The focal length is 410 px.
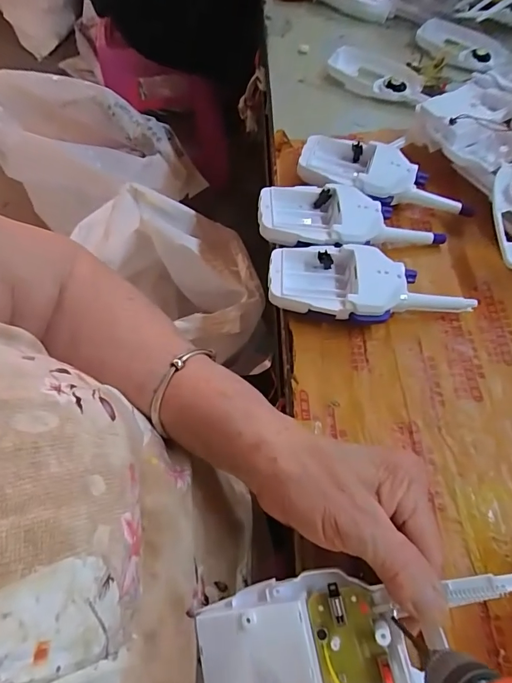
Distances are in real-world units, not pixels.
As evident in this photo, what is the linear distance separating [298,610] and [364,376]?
172 millimetres

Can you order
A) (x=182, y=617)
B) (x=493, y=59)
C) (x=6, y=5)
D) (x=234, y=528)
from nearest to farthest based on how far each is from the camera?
(x=182, y=617) < (x=234, y=528) < (x=493, y=59) < (x=6, y=5)

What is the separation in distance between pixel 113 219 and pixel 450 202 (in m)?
0.48

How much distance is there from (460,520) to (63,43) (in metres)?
2.20

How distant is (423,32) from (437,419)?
52.8 cm

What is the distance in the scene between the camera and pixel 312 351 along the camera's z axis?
1.088ft

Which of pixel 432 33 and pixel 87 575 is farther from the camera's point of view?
pixel 432 33

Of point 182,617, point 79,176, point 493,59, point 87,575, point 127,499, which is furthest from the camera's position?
point 79,176

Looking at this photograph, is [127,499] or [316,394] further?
[316,394]

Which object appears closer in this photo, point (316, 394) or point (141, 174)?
point (316, 394)

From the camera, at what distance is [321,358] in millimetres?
330

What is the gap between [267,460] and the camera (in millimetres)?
219

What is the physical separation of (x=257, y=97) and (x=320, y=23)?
173 mm

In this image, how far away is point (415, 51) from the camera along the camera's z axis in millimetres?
529

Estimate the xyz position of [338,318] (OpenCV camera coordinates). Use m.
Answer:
(0.067, -0.018, 0.332)

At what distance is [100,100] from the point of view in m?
0.88

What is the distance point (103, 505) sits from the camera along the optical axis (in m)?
0.17

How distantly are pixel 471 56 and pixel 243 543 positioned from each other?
61.4cm

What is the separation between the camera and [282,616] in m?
0.21

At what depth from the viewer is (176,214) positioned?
24.82 inches

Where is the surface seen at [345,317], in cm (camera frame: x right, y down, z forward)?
(7.1, -1.9, 33.0)

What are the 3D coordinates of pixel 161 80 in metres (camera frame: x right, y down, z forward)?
(-0.310, -0.860, 1.364)

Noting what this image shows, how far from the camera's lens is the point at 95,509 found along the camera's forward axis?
0.527 feet
